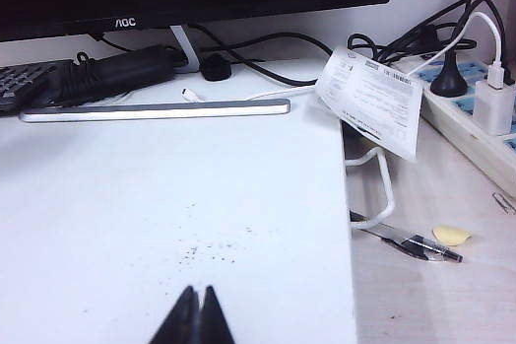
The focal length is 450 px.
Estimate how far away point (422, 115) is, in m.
0.494
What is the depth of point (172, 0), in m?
0.466
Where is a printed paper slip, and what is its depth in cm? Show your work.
Position in the image: (374, 103)
Edge pixels: (322, 72), (418, 123)
Span in pixels = √((418 − 322)² + (123 − 72)²) = 109 px
True span ≈ 10.3 cm
Depth = focal length × true span ÷ span in pixels = 450 × 10.3 ÷ 109 = 42.5 cm
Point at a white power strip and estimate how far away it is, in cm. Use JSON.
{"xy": [484, 147], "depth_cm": 39.1}
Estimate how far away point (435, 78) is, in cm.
48.5
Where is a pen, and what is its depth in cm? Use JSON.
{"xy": [423, 245], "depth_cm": 33.5}
